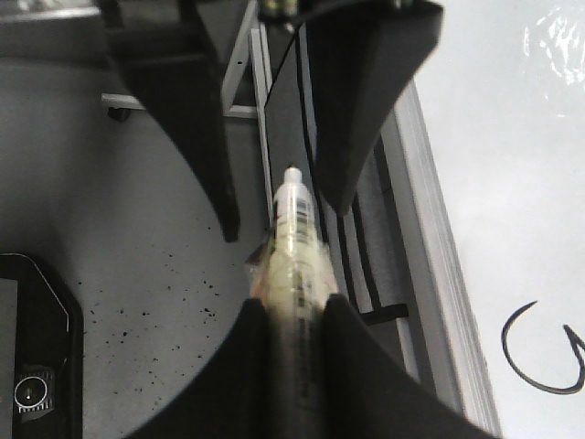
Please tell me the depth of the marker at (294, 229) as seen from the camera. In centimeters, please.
~13.1 centimeters
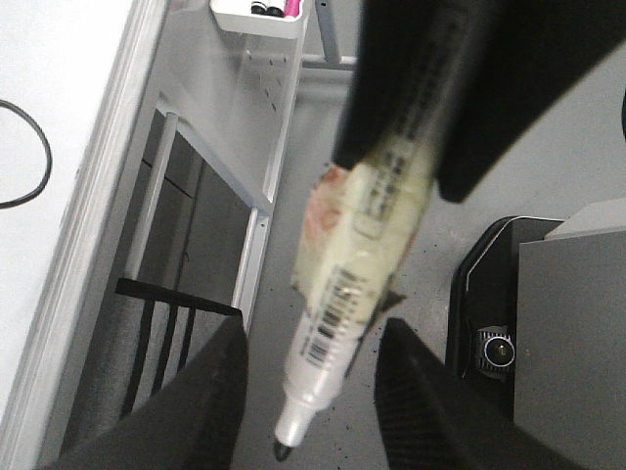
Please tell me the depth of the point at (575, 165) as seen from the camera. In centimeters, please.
~105.3 centimeters
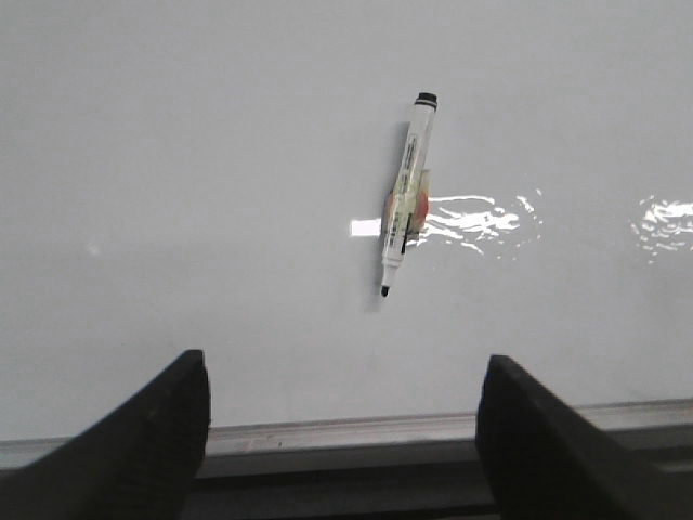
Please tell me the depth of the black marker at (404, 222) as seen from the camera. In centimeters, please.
~35.5 centimeters
